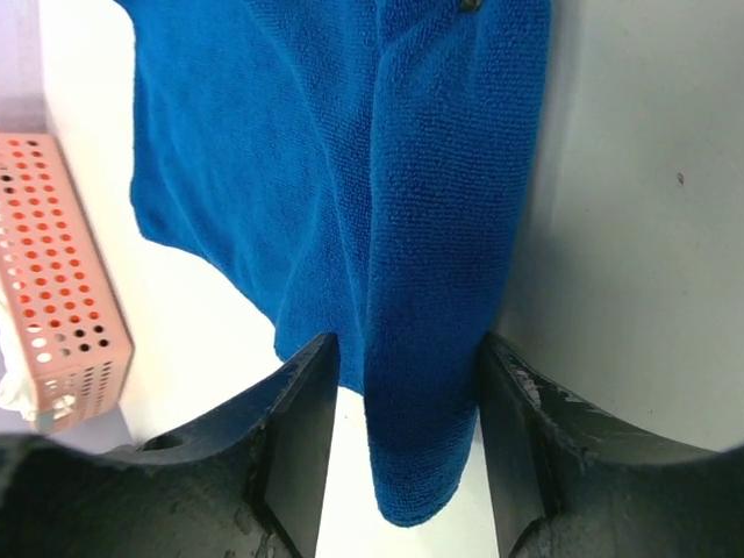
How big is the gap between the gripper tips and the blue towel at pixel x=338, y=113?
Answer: 7.0cm
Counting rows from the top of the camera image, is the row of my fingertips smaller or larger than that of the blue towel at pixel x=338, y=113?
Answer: larger
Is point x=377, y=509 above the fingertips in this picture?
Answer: no
